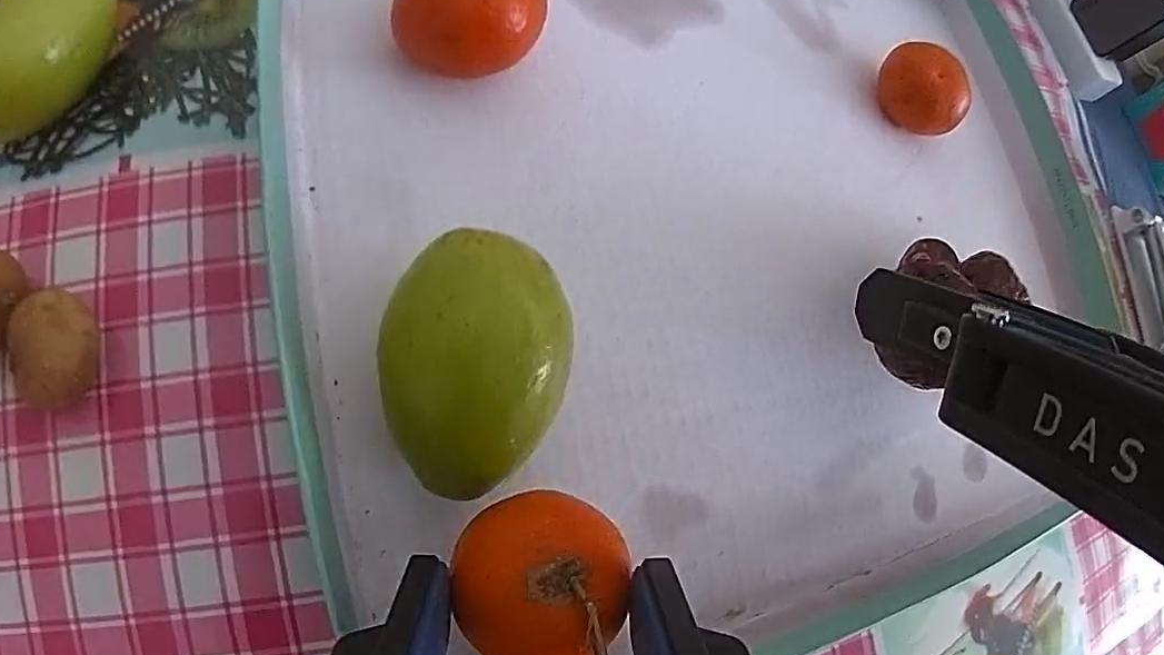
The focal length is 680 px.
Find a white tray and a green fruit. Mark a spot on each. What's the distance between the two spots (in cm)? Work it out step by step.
White tray: pixel (708, 171), depth ≈ 18.4 cm
Green fruit: pixel (474, 331), depth ≈ 12.3 cm
Difference in the image plane ≈ 8.1 cm
Depth difference = 18.4 - 12.3 = 6.1 cm
Straight-line distance = √(difference in the image plane² + depth difference²) = √(8.1² + 6.1²) = 10.1 cm
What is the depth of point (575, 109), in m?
0.176
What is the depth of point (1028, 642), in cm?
18.7
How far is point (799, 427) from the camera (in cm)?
17.7
